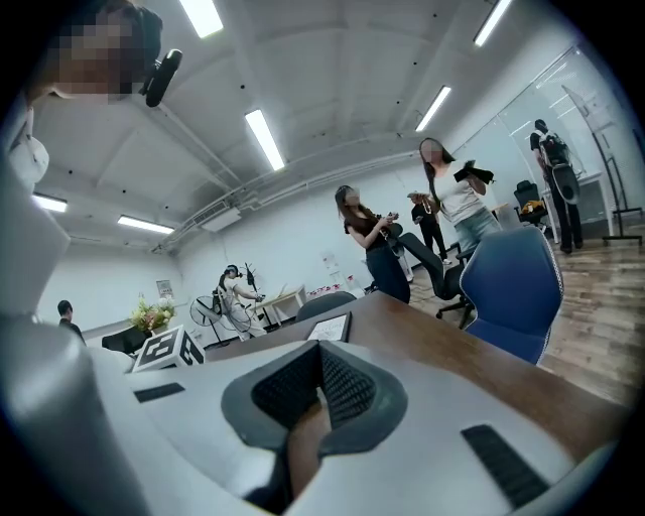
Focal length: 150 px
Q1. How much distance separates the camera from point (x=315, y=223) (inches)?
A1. Somewhere near 134.0 in.

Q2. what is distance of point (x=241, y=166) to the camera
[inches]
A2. It's about 101.5 in away.

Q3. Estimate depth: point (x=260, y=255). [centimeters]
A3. The camera is 343.9 cm from point (x=260, y=255).

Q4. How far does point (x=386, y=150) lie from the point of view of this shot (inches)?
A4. Its depth is about 128.4 in.

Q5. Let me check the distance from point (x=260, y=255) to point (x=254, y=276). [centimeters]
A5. I get 52.6 cm.

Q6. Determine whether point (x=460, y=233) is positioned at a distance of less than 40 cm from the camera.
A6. no

